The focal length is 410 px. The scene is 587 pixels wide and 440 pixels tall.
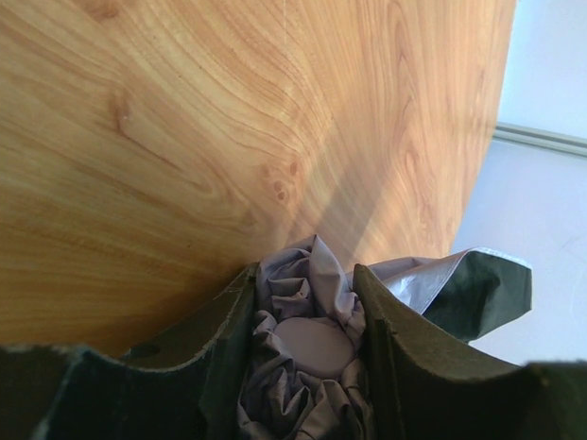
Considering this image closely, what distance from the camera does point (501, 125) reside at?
0.844m

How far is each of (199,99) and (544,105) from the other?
2.678 feet

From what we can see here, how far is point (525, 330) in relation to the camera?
73.6 centimetres

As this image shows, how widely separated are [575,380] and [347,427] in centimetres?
7.5

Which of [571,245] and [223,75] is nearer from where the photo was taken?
[223,75]

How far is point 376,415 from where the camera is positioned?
3.70 inches

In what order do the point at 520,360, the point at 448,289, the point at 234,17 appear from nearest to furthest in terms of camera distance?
the point at 234,17
the point at 448,289
the point at 520,360

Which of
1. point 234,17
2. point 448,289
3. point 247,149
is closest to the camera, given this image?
point 234,17

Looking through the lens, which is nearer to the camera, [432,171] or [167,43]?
[167,43]

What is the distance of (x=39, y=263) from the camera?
0.261ft

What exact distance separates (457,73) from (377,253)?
17.9 cm

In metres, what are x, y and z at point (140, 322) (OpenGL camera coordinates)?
(-0.040, -0.027, -0.108)

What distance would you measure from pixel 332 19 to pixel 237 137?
0.062 meters

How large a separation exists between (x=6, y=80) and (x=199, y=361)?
0.054m

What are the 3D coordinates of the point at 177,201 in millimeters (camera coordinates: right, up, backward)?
(-30, 5, -107)

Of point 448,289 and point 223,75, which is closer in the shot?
point 223,75

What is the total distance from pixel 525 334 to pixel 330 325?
2.525ft

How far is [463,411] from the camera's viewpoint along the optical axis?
0.161 ft

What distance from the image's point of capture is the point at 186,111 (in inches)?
3.93

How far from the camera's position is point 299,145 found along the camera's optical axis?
0.500 feet

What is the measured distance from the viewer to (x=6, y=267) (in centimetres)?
7.4

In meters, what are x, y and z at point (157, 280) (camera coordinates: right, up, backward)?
(-0.036, -0.016, -0.109)

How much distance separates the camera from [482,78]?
0.484 metres
